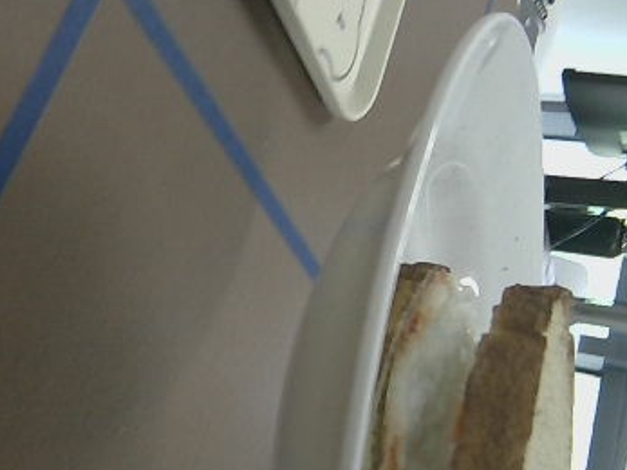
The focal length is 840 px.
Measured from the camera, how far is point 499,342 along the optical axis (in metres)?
0.18

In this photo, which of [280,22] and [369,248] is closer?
[369,248]

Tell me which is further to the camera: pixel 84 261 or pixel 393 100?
pixel 393 100

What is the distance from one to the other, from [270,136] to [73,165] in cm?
13.0

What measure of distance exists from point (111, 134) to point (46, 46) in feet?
0.13

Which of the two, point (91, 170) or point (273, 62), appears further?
point (273, 62)

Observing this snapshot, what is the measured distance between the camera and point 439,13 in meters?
0.56

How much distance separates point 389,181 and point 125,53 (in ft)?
0.40

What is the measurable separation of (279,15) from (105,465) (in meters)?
0.20

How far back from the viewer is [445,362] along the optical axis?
0.589ft

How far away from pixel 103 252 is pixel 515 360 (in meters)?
0.15

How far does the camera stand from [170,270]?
0.31m

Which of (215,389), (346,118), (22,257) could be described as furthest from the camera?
(346,118)

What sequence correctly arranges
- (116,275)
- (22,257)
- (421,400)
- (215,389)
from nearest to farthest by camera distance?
1. (421,400)
2. (22,257)
3. (116,275)
4. (215,389)

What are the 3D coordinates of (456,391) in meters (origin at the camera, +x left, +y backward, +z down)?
(-0.030, -0.180, 0.033)

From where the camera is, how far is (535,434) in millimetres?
170

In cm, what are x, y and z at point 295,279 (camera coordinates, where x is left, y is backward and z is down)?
(0.9, -41.4, 2.2)

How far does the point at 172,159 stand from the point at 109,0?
0.217 ft

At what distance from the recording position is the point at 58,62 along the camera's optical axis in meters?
0.24

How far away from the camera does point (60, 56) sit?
241mm

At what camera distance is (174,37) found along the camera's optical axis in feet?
0.96

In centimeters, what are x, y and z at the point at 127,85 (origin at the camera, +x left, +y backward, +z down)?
(6.1, -27.2, -4.9)

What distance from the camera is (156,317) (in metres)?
0.31
